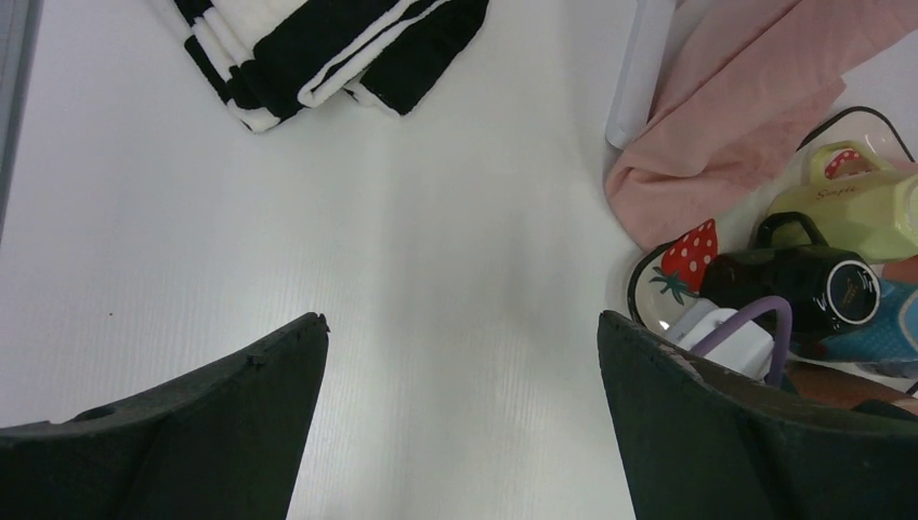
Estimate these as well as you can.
Which direction in the camera image, right or left, would you advise sending the gripper so it ends up farther from the black mug?
=> Left
Does hugging the right side of the frame give more or less clearance from the black mug than hugging the left side?
=> Less
